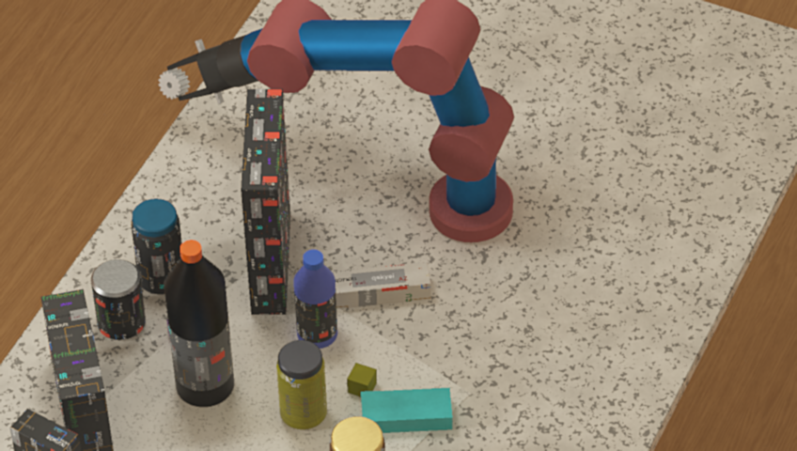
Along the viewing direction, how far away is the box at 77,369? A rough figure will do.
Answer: ~4.1m
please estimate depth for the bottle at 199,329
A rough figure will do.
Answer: ~4.1m
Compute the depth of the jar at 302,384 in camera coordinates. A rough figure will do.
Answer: ~4.2m
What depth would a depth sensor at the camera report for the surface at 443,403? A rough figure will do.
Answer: ~4.2m
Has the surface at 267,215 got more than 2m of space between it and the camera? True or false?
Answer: true
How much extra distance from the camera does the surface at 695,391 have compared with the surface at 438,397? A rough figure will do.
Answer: ~1.0m
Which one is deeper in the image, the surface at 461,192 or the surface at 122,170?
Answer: the surface at 122,170
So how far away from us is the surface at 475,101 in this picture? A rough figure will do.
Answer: ~4.3m
